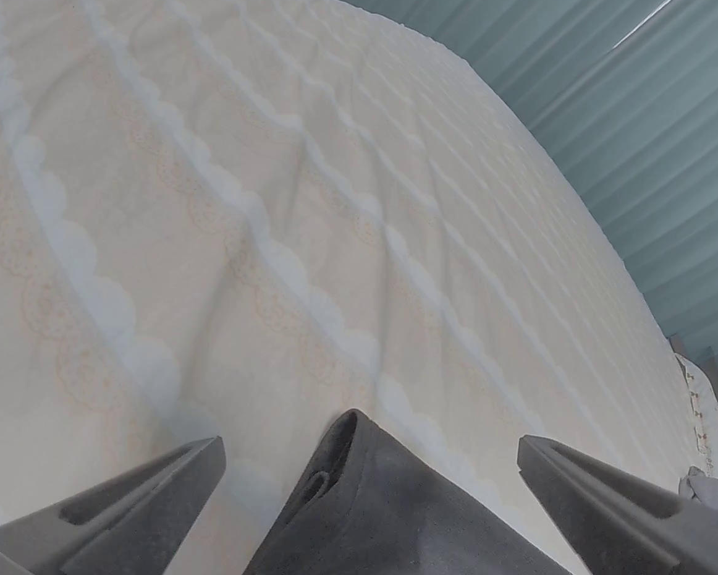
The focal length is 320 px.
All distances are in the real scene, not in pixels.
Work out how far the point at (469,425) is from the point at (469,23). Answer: About 1640 millimeters, straight-line.
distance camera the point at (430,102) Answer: Approximately 411 millimeters.
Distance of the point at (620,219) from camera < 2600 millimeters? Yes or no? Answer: yes
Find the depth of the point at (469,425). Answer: Estimated at 170 millimeters.
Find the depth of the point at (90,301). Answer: Roughly 94 millimeters from the viewpoint.
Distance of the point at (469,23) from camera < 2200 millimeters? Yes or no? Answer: yes
